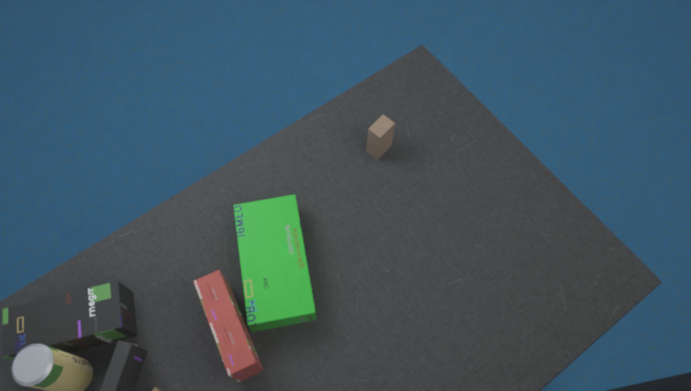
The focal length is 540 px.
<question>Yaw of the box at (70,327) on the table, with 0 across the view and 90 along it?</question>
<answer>15°</answer>
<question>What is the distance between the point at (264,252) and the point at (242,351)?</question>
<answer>16.1 centimetres</answer>
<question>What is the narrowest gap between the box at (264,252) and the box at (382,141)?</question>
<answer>16.4 centimetres</answer>
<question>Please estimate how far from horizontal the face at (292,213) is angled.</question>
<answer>0°</answer>
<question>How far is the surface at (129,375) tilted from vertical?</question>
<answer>0°</answer>
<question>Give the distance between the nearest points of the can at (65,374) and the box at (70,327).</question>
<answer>1.1 centimetres</answer>
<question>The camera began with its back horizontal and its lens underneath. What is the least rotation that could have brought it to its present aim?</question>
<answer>25°</answer>
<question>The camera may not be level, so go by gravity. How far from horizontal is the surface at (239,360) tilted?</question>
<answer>0°</answer>
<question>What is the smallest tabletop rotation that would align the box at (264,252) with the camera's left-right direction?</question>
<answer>79°</answer>
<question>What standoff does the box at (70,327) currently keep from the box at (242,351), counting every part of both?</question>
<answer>11.2 centimetres</answer>
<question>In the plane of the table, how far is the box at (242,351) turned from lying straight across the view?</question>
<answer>64°</answer>
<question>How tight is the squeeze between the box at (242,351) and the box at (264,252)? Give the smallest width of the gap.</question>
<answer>0.6 centimetres</answer>
